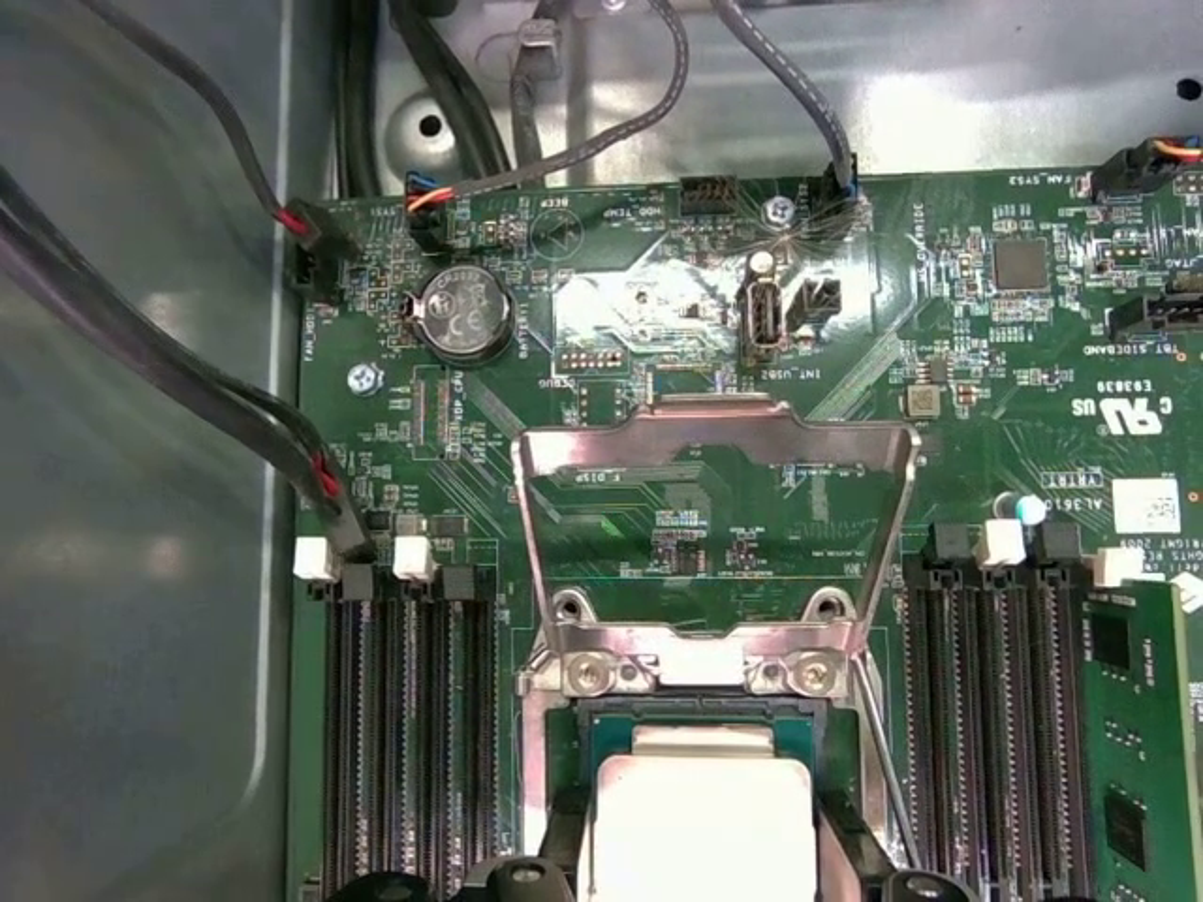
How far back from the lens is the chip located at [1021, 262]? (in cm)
16.2cm

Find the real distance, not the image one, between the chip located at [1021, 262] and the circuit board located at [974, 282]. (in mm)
11mm

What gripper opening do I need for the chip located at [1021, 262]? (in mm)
11mm

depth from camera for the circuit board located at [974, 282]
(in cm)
16.3cm

